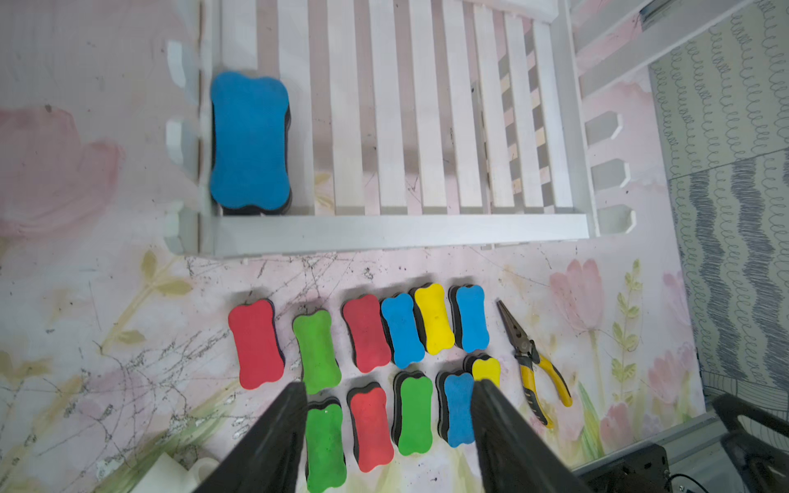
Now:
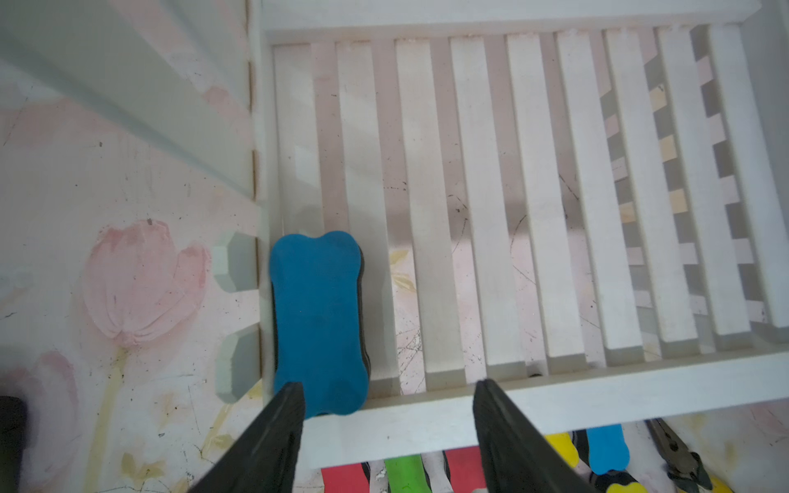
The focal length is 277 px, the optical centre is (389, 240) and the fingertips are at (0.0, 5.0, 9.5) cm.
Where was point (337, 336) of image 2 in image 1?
[267, 151]
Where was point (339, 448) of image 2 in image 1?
[263, 241]
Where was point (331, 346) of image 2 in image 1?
[261, 157]
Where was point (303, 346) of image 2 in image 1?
[238, 154]
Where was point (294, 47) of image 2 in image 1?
out of view
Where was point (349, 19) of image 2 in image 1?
out of view
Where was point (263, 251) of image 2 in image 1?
[205, 80]
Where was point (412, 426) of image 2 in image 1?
[323, 230]
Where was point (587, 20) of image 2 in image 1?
out of view
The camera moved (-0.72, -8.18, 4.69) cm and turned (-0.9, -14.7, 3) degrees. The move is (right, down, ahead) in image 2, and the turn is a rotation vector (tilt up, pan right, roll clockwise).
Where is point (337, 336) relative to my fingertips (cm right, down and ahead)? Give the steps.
In image 1: (267, 151)
Lens distortion: small
Corrected for the turn = (267, 151) rotated by (0.9, 14.7, -3) degrees = (340, 157)
Disparity in y = 157 − 336 = -179 px
Pixels from centre = 157 − 240 = -83 px
Depth = (focal length × move down − pixels from centre × move ahead) / disparity = (277 × (-8.18) − (-83) × 4.69) / (-179) = (-2265.86 − (-389.27)) / (-179) = -1876.59 / (-179) = 10.5 cm
Right of the camera ≈ -2.0 cm
Down from the camera ≈ 3.4 cm
From the fingertips = (right, down, depth) − fingertips = (-2.0, 3.4, 10.5) − (0.0, 5.0, 9.5) = (-2.0, -1.6, 1.0) cm
Is that point where the fingertips would close? no
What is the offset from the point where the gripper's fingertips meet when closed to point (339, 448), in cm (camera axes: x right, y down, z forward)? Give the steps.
In image 1: (263, 241)
Lens distortion: small
Corrected for the turn = (263, 241) rotated by (0.9, 14.7, -3) degrees = (341, 241)
Disparity in y = 241 − 448 = -207 px
Pixels from centre = 241 − 240 = 1 px
Depth = (focal length × move down − pixels from centre × move ahead) / disparity = (277 × (-8.18) − 1 × 4.69) / (-207) = (-2265.86 − 4.69) / (-207) = -2270.55 / (-207) = 11.0 cm
Right of the camera ≈ -2.0 cm
Down from the camera ≈ 7.8 cm
From the fingertips = (right, down, depth) − fingertips = (-2.0, 7.8, 11.0) − (0.0, 5.0, 9.5) = (-2.0, 2.8, 1.5) cm
Is that point where the fingertips would close? no
